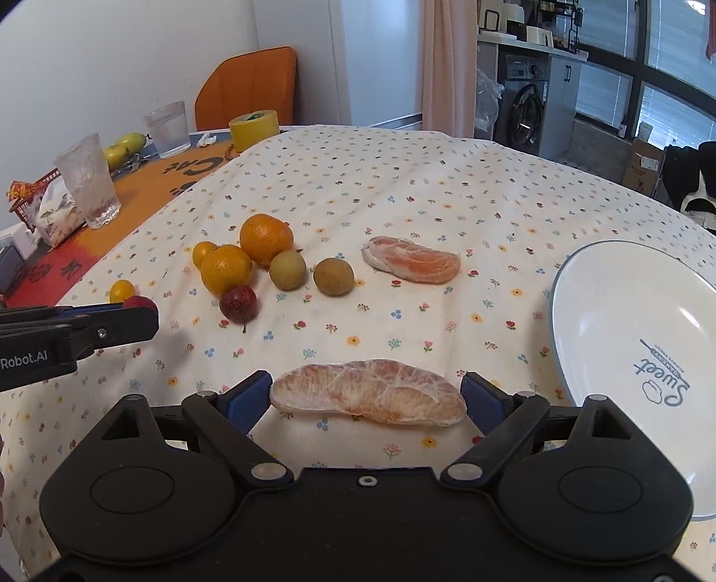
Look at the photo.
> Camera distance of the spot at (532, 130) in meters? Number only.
1.601
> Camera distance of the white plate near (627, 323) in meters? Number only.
0.186
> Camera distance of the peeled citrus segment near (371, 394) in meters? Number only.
0.129
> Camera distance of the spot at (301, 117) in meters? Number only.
1.021
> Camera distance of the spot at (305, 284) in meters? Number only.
0.242
